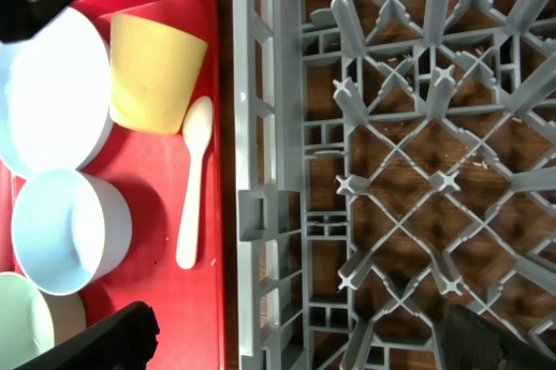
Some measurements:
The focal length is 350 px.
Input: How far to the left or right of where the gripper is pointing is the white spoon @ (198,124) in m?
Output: 0.091 meters to the left
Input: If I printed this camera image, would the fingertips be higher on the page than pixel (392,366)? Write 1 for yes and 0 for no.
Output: 1
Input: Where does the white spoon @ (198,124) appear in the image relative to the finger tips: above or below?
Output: above
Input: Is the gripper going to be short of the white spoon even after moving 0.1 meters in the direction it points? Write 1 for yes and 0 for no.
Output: 1
